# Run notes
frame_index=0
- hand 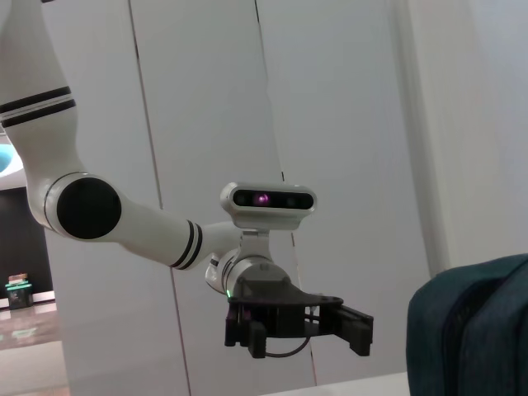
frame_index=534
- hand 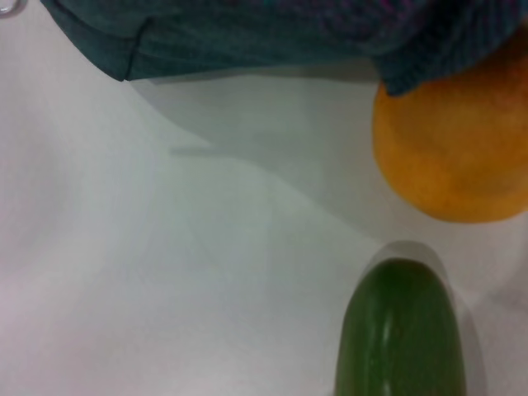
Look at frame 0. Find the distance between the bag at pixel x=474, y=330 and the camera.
1.1 feet
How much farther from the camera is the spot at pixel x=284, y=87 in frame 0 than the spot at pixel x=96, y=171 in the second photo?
4.3 feet
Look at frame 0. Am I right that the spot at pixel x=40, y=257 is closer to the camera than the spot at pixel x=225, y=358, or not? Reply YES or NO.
NO
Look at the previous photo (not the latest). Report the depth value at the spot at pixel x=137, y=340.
5.1 feet
